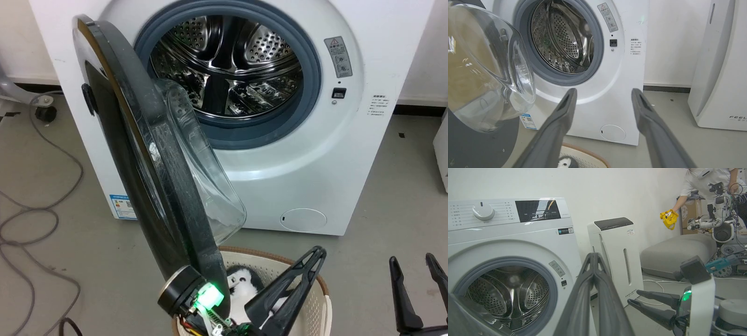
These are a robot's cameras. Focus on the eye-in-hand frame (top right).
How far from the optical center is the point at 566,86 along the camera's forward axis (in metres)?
0.559

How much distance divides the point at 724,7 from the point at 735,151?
59.4 centimetres

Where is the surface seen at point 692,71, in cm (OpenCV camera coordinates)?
(61.1, -8.2, 85.7)

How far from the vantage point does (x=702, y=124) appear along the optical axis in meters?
0.664

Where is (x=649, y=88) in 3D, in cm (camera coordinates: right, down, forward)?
(38.7, 3.4, 99.9)

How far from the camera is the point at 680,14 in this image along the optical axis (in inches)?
28.85

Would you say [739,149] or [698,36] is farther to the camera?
[698,36]

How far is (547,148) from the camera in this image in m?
0.066

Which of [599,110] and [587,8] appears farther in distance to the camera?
[599,110]

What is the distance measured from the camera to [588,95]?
21.63 inches

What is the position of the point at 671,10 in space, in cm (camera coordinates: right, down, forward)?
(40.9, -40.5, 73.6)

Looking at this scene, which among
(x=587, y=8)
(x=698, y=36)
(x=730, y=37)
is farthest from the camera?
(x=698, y=36)

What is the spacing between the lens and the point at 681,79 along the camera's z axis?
90.7 centimetres

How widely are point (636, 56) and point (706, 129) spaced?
0.601 meters

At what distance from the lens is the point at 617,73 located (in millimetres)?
464

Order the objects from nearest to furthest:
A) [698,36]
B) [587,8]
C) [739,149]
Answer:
1. [587,8]
2. [739,149]
3. [698,36]

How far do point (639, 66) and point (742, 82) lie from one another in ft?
1.459

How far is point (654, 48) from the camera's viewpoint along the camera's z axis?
0.858m

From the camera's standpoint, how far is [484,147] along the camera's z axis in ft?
0.824

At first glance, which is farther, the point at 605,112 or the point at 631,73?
the point at 605,112

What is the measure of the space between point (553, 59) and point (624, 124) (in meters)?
0.562

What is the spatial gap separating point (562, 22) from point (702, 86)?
2.718 feet

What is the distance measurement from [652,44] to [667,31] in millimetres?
109
